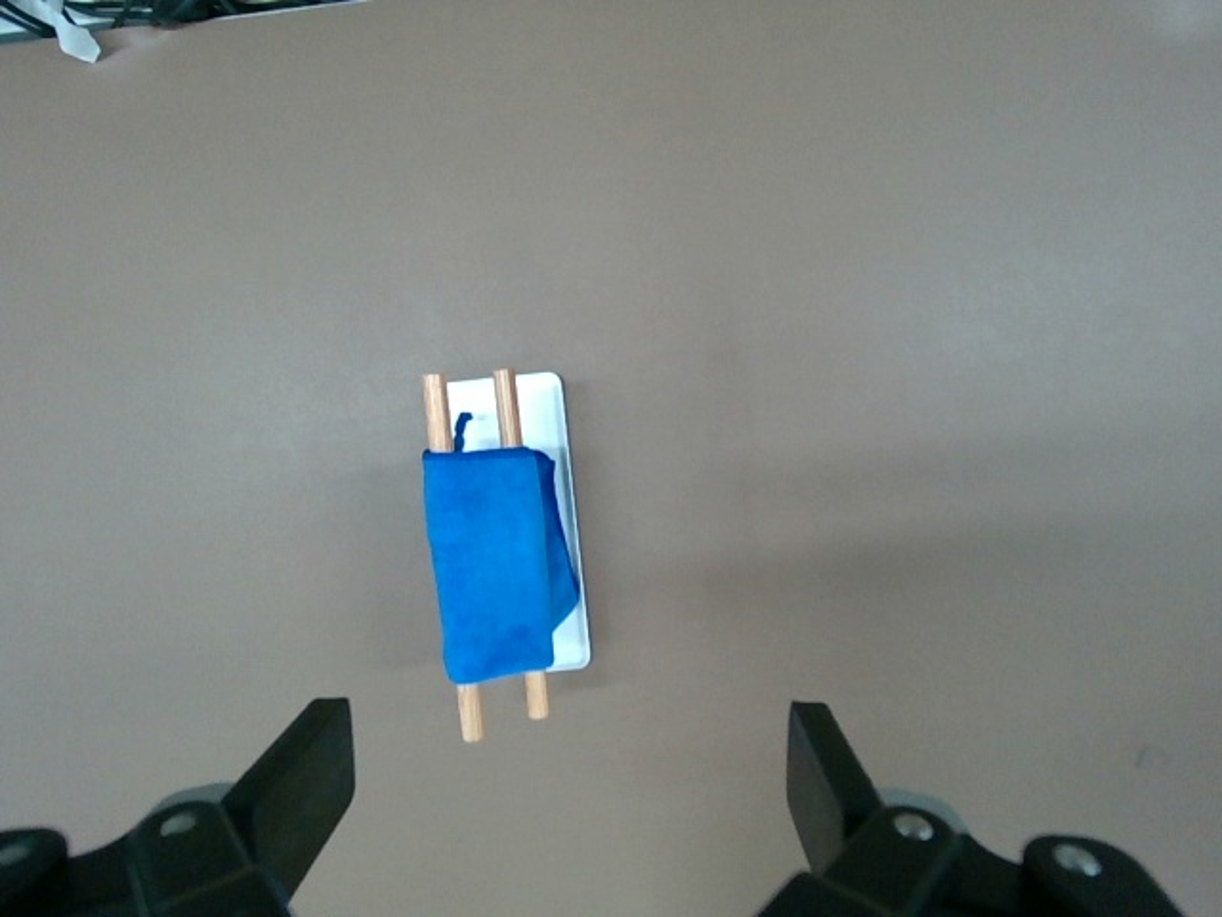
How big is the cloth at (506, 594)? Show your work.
Actual size ≈ 14.8 cm
Edge pixels: (488, 449), (517, 673)
Size in the image = √((517 - 488)² + (673 - 449)²) = 226 px
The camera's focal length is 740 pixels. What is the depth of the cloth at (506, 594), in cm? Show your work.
Depth = focal length × actual size / size in the image = 740 × 14.8 / 226 = 48.5 cm
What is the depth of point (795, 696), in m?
0.610
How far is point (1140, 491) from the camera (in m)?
0.599
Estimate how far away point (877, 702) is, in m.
0.610
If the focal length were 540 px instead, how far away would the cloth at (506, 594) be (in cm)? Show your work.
Depth = focal length × actual size / size in the image = 540 × 14.8 / 226 = 35.4 cm
